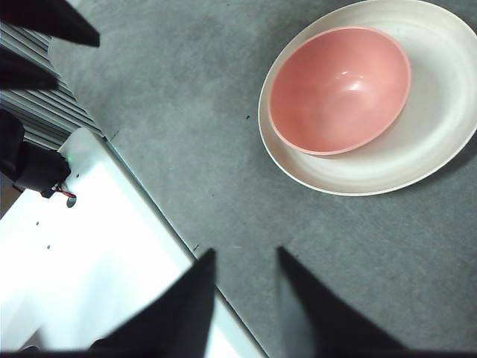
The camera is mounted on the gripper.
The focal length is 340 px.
side shift to align with the white plate located at (436, 123): 16.5 cm to the right
left-right and up-down from the gripper's centerline to the bowl located at (340, 89): 9.6 cm to the right, then 3.2 cm up
the white plate located at (436, 123) forward offset from the jaw tips along the tool axis: 18.5 cm
approach-axis distance from the jaw tips to the bowl located at (340, 89): 24.4 cm
